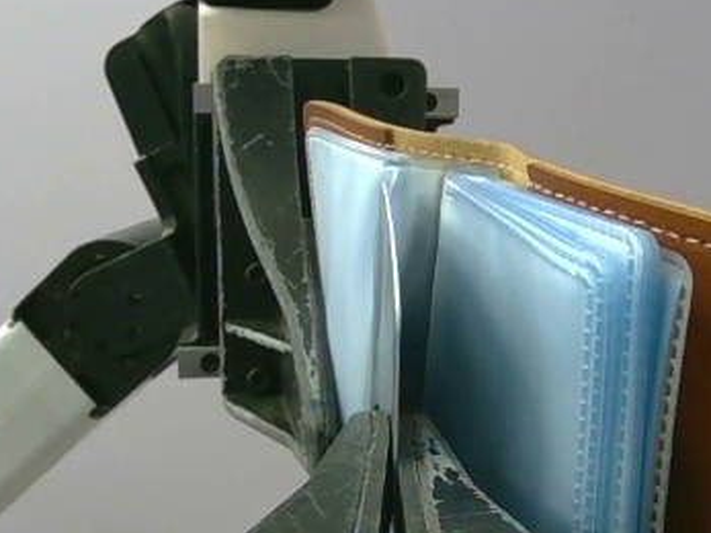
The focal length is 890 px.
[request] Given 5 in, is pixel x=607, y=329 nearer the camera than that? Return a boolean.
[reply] True
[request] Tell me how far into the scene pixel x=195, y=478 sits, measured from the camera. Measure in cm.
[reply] Approximately 73.8 cm.
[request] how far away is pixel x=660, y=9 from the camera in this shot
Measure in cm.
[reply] It's 82.1 cm away.
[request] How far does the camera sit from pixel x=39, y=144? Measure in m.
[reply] That's 0.741 m.
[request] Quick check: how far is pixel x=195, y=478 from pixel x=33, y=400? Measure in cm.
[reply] 38.1 cm or so.
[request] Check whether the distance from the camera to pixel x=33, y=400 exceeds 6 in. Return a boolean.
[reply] True
